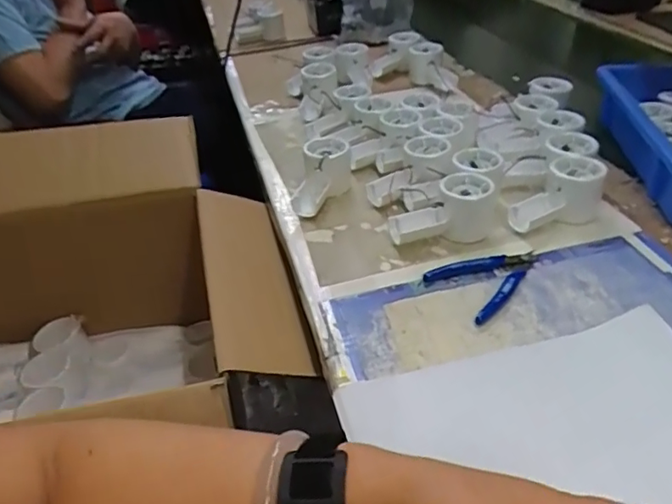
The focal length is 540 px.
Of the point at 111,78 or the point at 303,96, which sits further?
the point at 111,78

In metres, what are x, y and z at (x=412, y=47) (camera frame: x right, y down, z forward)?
(0.139, -0.370, 0.982)

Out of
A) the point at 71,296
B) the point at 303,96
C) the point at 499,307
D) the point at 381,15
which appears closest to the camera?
the point at 499,307

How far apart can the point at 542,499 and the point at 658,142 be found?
1.760ft

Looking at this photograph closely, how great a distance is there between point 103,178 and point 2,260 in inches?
8.99

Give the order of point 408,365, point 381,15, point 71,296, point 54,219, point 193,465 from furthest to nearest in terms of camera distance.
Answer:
1. point 381,15
2. point 71,296
3. point 54,219
4. point 408,365
5. point 193,465

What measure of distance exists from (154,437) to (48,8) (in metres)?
0.93

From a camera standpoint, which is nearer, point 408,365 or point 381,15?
point 408,365

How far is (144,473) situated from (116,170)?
62.8 centimetres

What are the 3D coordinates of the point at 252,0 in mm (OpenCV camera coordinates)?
(-196, -590, 1272)

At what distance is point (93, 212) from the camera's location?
2.133 ft

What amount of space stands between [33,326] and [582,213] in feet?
2.31

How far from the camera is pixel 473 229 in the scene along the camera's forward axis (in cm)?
59.0

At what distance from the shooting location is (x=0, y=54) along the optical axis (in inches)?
35.75

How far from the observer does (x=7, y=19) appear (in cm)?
91.1

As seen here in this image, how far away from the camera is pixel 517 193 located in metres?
0.67

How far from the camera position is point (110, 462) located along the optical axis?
0.30m

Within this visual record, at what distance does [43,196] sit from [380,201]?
0.53 m

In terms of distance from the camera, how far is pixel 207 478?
300 mm

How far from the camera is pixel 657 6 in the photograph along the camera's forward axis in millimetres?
1309

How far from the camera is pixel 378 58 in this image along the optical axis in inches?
39.53

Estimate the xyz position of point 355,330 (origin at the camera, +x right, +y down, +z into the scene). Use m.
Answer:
(0.017, 0.071, 0.492)

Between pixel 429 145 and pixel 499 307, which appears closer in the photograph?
pixel 499 307
